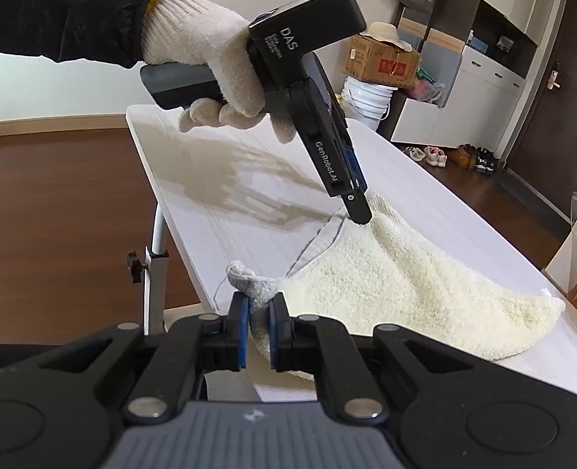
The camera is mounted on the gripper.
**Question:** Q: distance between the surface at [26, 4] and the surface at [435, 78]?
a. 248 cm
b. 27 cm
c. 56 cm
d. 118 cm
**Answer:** a.

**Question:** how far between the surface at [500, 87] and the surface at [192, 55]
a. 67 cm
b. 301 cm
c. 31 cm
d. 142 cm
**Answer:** b.

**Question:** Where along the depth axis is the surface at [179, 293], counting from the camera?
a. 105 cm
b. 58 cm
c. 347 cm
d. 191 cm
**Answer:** a.

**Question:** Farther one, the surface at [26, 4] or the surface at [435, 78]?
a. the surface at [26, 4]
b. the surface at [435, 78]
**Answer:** b.

